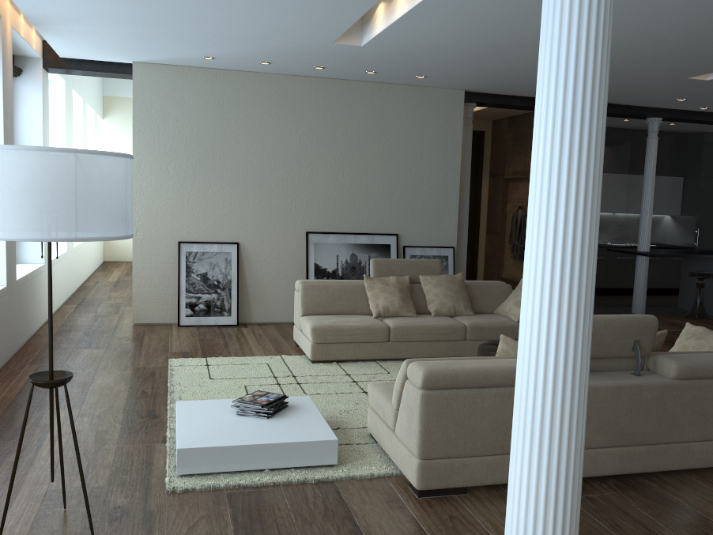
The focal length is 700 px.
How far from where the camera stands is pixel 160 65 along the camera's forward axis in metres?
8.01

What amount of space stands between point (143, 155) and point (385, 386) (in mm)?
4904

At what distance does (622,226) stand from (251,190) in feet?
26.1

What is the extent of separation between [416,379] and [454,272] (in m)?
5.49

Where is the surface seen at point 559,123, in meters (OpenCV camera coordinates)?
(0.46, -0.33, 1.59)

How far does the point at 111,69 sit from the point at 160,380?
4.13 metres

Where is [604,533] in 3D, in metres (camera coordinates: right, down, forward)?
(1.21, 1.29, 3.38)

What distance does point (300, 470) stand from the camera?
3.99 m

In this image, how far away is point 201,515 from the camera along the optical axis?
11.3ft

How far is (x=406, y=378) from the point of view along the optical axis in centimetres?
391

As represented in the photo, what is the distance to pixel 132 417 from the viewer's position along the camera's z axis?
16.0 feet

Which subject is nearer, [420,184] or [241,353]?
[241,353]

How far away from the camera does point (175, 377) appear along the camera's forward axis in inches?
233

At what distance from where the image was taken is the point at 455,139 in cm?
899

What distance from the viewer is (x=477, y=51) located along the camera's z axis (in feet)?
21.9

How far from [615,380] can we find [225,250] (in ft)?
17.7

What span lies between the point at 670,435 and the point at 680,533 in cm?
78

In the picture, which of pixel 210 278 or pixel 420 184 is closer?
pixel 210 278

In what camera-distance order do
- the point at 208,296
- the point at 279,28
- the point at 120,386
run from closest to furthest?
1. the point at 120,386
2. the point at 279,28
3. the point at 208,296

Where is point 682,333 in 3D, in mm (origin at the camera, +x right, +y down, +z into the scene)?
(2397, 488, 5109)

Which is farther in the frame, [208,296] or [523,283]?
[208,296]

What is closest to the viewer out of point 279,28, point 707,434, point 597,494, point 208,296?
point 597,494

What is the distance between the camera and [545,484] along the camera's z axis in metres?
1.65
